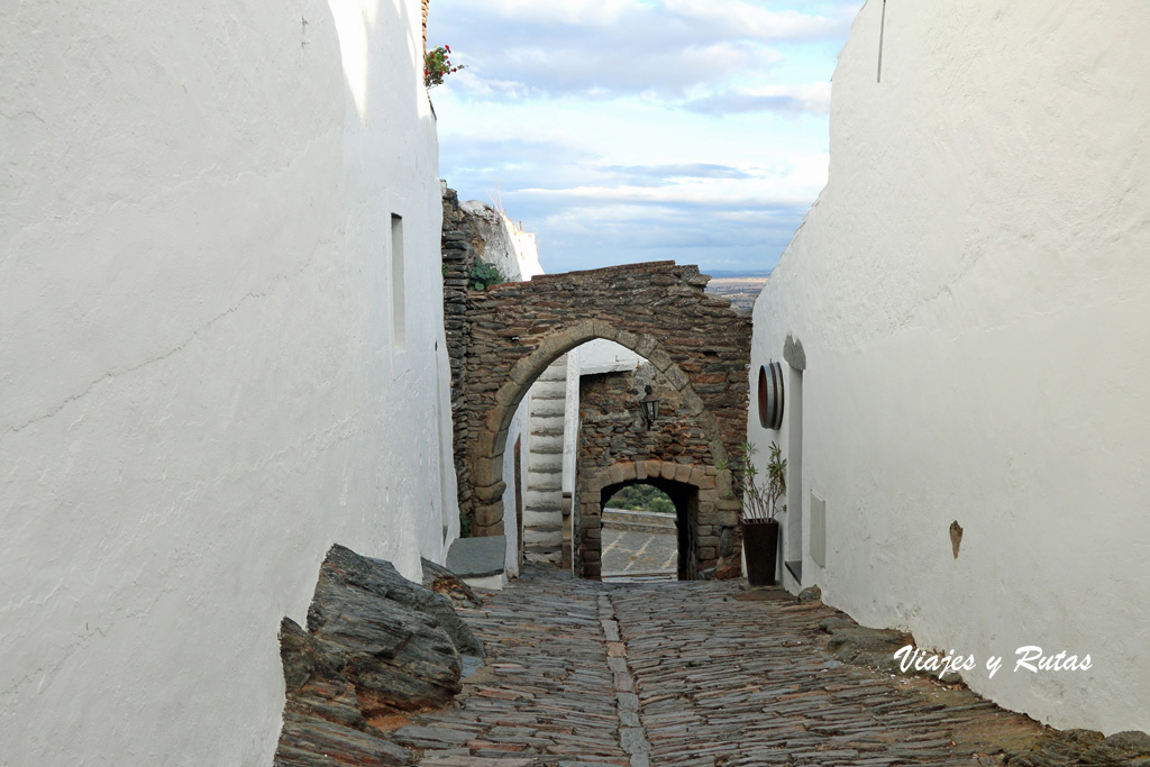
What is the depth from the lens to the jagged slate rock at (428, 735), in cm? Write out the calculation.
Edges: (393, 733), (474, 738)
Real size across the view ~ 32.2 cm
Size in pixels = sqrt((474 - 393)**2 + (738 - 733)**2) = 81 px
Focal length ~ 990 px
Depth = focal length * real size / size in pixels = 990 * 32.2 / 81 = 393.6 cm
